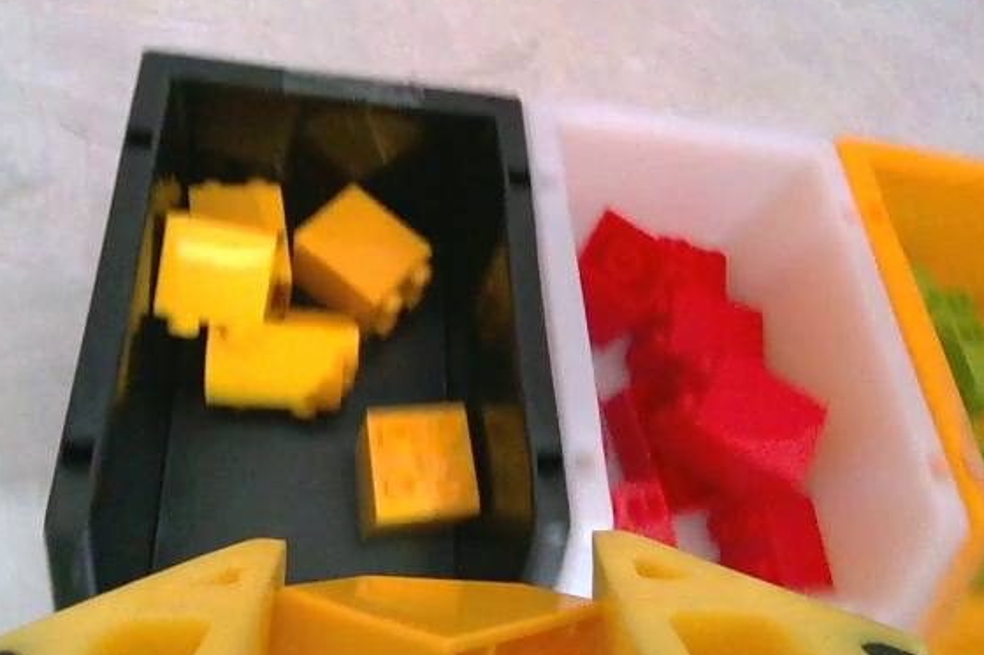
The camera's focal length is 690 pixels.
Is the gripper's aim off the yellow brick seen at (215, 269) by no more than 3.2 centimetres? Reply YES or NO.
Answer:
NO
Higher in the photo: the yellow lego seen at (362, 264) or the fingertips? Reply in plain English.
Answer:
The yellow lego seen at (362, 264) is higher in the photo.
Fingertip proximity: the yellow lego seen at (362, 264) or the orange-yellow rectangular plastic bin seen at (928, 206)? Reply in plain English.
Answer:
The yellow lego is the closer one.
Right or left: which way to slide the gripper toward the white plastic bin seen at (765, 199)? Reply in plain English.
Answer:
I'm going with right.
